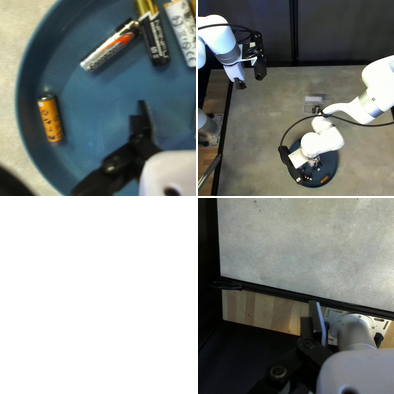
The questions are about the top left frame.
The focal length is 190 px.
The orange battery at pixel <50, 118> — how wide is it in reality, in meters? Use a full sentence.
A grasp on the orange battery at pixel <50, 118> requires a jaw opening of about 0.015 meters.
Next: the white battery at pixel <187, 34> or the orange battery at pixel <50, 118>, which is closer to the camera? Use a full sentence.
Of the orange battery at pixel <50, 118> and the white battery at pixel <187, 34>, the one nearer the lens is the white battery.
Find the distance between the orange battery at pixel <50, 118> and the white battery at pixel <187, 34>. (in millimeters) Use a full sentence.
distance from the orange battery at pixel <50, 118> to the white battery at pixel <187, 34> is roughly 125 millimeters
